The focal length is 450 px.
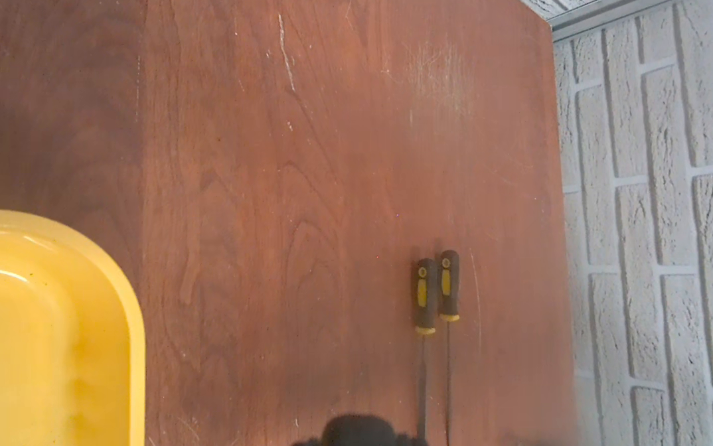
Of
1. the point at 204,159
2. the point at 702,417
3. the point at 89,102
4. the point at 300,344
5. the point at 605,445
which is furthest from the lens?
the point at 605,445

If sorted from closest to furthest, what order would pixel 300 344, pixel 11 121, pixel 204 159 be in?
pixel 11 121
pixel 204 159
pixel 300 344

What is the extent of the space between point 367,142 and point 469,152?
0.528ft

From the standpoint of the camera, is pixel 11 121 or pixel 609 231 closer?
pixel 11 121

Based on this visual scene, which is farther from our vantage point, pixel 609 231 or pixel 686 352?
pixel 609 231

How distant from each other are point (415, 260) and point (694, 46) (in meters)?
0.519

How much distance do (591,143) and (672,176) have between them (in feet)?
0.386

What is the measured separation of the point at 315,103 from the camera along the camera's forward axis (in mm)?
343

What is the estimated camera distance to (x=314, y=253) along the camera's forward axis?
333 mm

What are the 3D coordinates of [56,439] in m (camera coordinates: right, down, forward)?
(-0.141, 0.095, 0.216)

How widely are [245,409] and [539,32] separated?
62.2cm

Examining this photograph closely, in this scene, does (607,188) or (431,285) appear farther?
(607,188)

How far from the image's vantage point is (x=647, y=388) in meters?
0.643

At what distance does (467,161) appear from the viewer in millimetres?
488

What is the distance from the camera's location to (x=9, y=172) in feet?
0.693

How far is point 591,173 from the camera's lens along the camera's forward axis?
690 mm

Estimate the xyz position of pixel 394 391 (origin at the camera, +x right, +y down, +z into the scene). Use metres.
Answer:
(0.032, 0.132, 0.382)

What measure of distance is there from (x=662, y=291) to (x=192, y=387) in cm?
64.0

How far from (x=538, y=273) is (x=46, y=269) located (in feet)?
1.811

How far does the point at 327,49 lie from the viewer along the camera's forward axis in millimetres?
357

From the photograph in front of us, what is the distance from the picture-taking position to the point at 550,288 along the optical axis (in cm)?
62.1

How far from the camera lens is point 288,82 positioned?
1.072 feet

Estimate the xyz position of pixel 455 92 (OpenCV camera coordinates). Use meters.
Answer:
(0.109, -0.134, 0.483)
